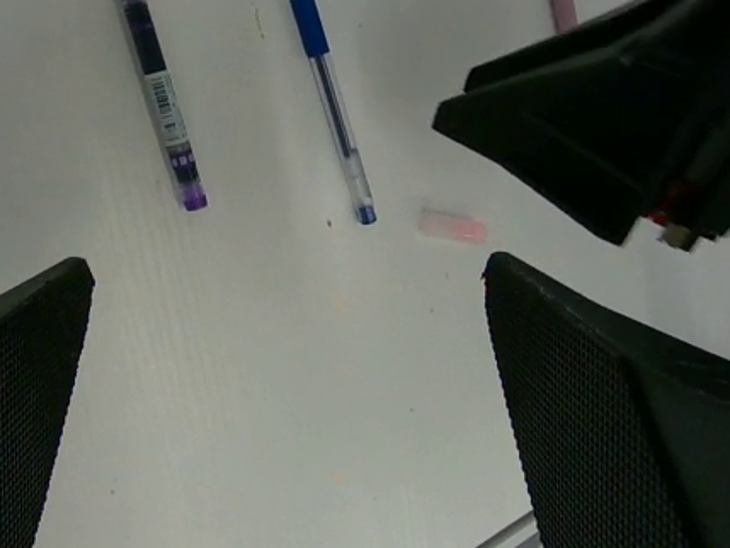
If this photo were rotated a full 360 degrees, would the blue pen at (305, 12) end up to the left or right of the pink pen at (562, 5)?
Answer: Left
After rotating the image 360 degrees, does the pink pen at (562, 5) appear to the left of the blue pen at (305, 12)?
Answer: No
